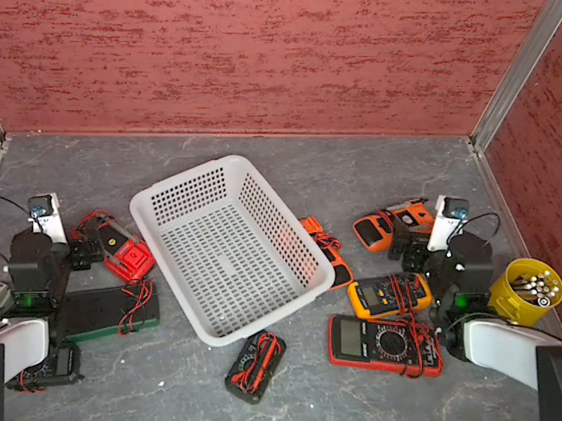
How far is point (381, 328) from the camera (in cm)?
89.5
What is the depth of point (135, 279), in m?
0.951
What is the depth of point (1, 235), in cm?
105.1
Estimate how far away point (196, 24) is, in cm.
103.2
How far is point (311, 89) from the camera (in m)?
1.168
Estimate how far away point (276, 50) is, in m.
1.079
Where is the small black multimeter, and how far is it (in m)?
(67, 364), 0.844 m
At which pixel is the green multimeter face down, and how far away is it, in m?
(89, 312), 0.915 m
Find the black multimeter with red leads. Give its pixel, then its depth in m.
(248, 378), 0.822 m
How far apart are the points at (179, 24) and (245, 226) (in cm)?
43.5
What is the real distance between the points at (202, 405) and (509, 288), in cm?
55.4
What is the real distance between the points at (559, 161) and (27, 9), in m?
1.095
